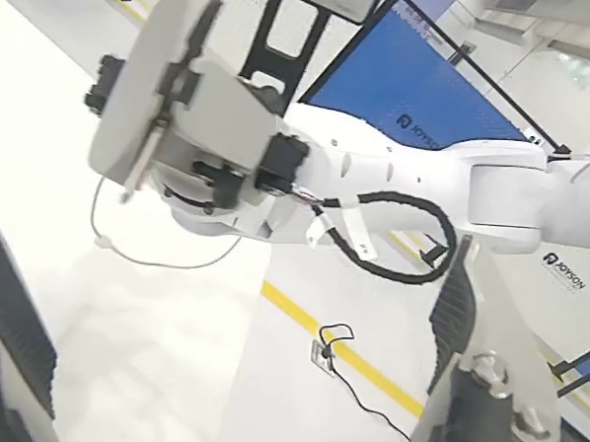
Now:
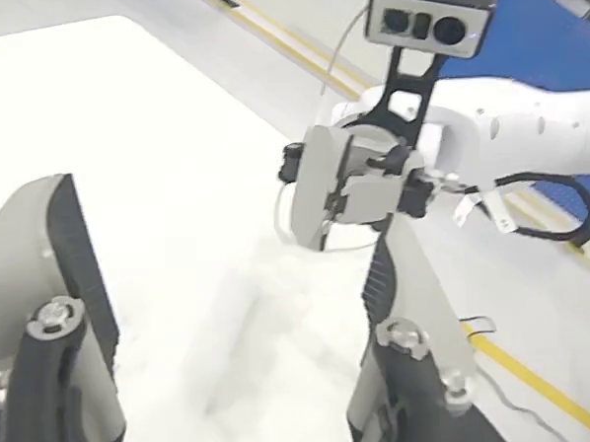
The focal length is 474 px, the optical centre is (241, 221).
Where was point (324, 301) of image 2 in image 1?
[169, 305]
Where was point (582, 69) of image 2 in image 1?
[441, 105]
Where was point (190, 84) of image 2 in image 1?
[45, 60]
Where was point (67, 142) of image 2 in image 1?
out of view
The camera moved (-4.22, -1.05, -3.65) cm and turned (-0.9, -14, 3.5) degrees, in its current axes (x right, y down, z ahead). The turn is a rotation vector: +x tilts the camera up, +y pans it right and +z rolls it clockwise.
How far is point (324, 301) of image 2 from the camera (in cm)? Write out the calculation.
In image 1: (169, 305)
Lens distortion: small
Corrected for the turn = (169, 305) rotated by (0.9, 14, -3.5) degrees = (290, 298)
Parallax in x = 290 − 324 = -34 px
Pixels from centre = 290 − 241 = 49 px
Depth = (focal length × move right − pixels from centre × move ahead) / parallax = (474 × (-4.22) − 49 × (-3.65)) / (-34) = (-2000.28 − (-178.85)) / (-34) = -1821.43 / (-34) = 53.6 cm
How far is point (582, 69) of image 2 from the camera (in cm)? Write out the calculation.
In image 1: (441, 105)
Lens distortion: too large to triangulate
Estimated depth ≈ 262.8 cm
